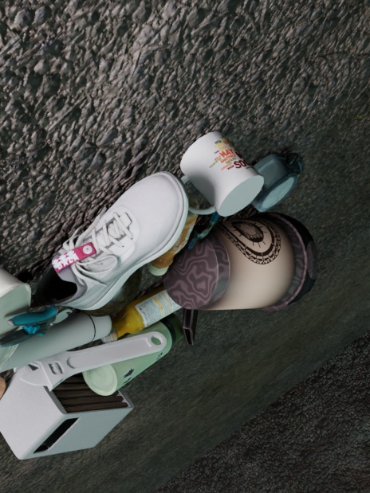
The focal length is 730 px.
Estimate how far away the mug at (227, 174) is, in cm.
99.7
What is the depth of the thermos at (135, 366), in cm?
132.4
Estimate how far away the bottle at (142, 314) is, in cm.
128.4
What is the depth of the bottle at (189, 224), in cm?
109.3
